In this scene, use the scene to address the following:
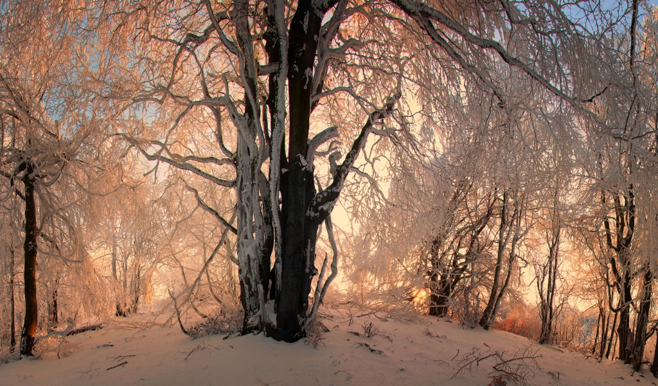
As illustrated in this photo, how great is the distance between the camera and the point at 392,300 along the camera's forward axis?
812 cm

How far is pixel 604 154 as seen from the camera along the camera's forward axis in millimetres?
3953

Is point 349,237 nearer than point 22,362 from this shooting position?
No

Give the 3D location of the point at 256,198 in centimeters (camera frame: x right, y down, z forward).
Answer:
(-103, 8, 519)

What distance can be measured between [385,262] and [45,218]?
6.56 metres

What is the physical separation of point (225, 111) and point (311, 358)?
15.8 ft

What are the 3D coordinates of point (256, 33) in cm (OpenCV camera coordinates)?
(-119, -262, 604)

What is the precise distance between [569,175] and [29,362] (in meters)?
8.16

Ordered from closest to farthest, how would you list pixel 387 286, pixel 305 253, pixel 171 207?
1. pixel 305 253
2. pixel 171 207
3. pixel 387 286

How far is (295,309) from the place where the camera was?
4.82m

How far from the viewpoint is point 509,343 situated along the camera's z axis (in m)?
7.05

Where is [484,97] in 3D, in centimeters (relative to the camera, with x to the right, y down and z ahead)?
(196, -120, 465)

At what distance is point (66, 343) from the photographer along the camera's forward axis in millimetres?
6156

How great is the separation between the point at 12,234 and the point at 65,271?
141 cm

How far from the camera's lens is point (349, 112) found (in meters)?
7.30

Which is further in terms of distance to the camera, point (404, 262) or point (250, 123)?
point (404, 262)

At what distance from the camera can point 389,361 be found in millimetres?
4488

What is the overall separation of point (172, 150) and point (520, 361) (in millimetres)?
7024

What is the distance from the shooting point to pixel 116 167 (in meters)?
6.12

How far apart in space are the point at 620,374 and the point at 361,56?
6532mm

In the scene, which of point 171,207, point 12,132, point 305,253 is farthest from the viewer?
point 171,207

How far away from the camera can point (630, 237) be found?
7.38m

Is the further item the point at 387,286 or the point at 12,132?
the point at 387,286
